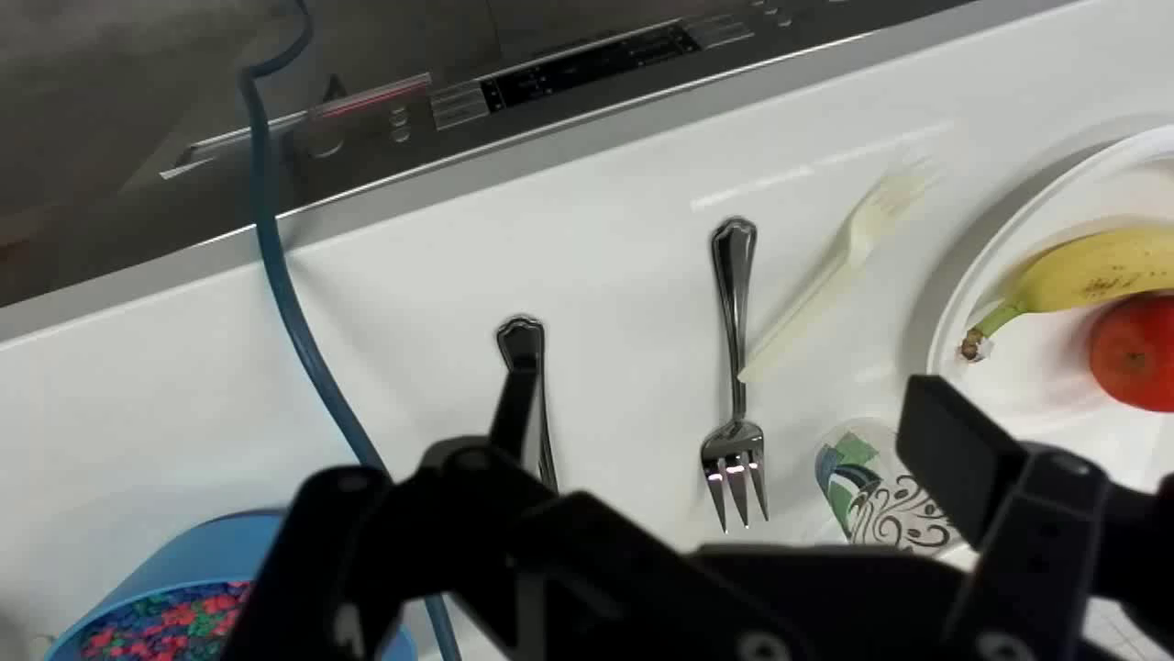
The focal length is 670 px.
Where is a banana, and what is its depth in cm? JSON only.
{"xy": [1111, 264], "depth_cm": 38.6}
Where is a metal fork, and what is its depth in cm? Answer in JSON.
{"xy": [736, 439], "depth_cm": 42.9}
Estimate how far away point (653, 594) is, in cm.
7.8
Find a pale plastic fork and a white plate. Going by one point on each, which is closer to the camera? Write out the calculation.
Pale plastic fork: at (874, 218), depth ≈ 35.9 cm
White plate: at (1033, 388), depth ≈ 45.9 cm
Comparison: 35.9 < 45.9
Closer: pale plastic fork
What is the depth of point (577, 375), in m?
0.373
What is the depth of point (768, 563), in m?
0.094
